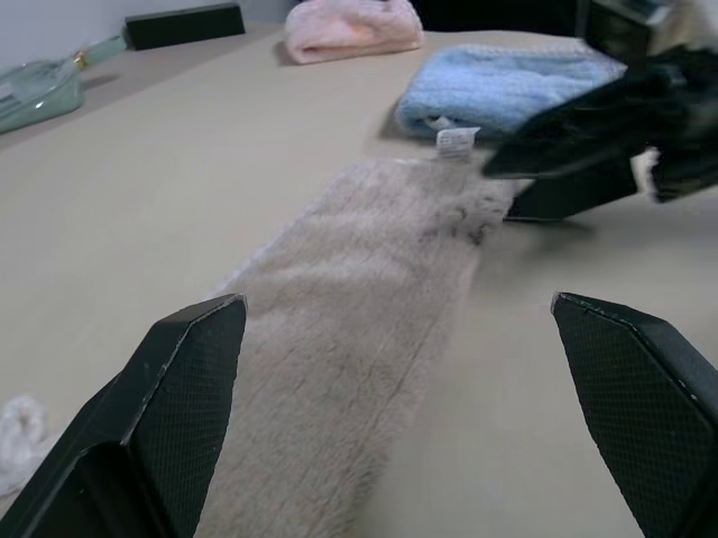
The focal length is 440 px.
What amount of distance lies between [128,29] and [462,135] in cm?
60.3

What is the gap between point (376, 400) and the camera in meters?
0.160

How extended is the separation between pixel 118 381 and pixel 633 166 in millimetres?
230

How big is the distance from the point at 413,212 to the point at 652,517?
200 millimetres

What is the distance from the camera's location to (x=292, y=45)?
1.698 feet

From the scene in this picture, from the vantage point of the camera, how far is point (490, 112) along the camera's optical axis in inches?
12.25

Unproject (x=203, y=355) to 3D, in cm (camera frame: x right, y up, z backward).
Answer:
(-2.7, -1.5, -7.8)

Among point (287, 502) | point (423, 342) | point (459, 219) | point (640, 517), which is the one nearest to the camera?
point (640, 517)

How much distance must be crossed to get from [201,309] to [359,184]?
0.689 ft

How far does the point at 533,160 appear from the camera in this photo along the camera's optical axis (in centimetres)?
20.8

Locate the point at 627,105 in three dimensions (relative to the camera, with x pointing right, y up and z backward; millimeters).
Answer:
(115, 71, -188)

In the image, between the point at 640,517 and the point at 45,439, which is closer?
the point at 640,517

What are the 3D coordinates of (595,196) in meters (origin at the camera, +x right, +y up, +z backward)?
(0.117, 0.037, -0.219)

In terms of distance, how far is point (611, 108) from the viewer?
192mm

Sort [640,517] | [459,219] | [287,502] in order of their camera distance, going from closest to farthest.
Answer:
[640,517] < [287,502] < [459,219]

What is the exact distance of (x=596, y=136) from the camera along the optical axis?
0.194 meters

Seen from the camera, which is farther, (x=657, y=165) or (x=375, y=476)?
(x=657, y=165)

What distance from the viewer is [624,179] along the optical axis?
0.696 feet

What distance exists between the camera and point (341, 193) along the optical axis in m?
0.276

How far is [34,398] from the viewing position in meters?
0.175

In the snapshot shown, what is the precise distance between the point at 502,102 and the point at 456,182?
0.085 m

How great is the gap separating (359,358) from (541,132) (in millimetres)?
138
